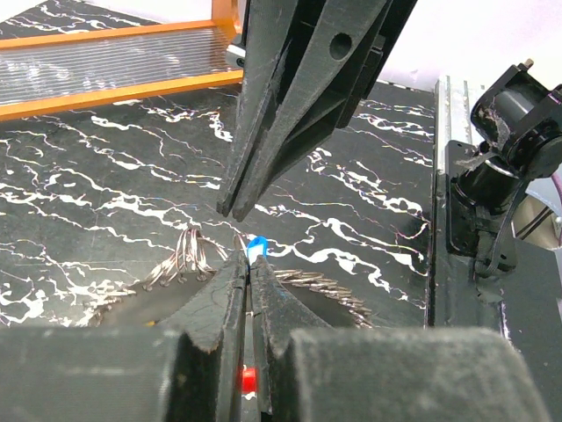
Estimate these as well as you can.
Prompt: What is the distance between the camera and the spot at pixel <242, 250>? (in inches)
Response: Somewhere near 14.5 in.

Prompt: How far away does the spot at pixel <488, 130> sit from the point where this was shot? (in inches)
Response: Around 15.7 in.

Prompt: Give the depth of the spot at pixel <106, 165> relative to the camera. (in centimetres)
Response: About 41.1 cm from the camera.

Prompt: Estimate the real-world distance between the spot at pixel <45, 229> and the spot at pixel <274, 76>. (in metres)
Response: About 0.302 m.

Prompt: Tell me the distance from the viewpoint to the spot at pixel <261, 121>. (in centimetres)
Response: Its depth is about 15.4 cm.

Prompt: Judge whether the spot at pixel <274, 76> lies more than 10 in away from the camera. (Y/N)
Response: N

